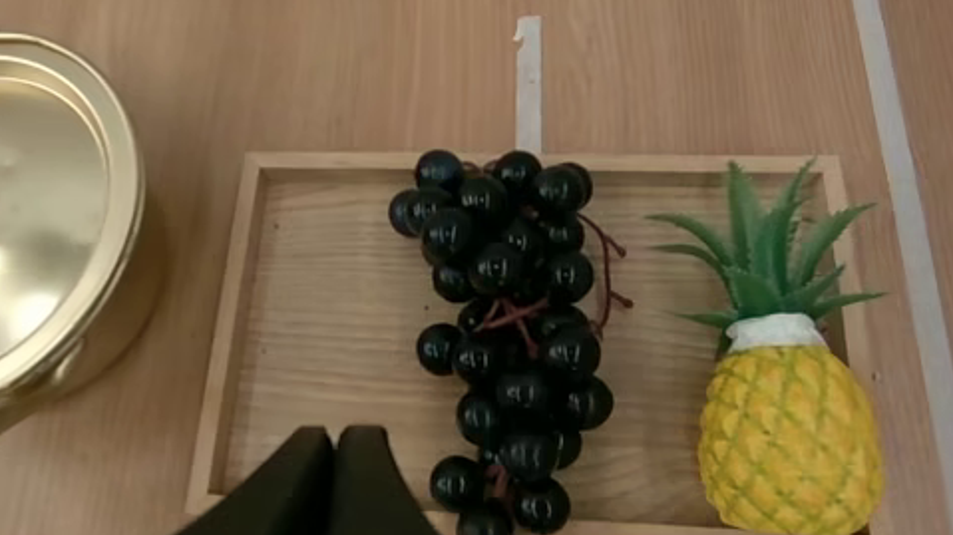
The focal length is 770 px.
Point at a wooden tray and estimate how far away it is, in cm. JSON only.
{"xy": [329, 301], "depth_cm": 34.2}
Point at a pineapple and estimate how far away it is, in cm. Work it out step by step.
Location: (788, 450)
Edge pixels: (757, 199), (788, 534)
Apparent span = sqrt((788 - 757)^2 + (534 - 199)^2) = 336 px
Real span ≈ 11.5 cm
Distance from the camera = focal length * real span / apparent span = 770 * 11.5 / 336 = 26.4 cm
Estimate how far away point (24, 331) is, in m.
0.285
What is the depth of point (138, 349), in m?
0.354
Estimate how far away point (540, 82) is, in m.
0.379
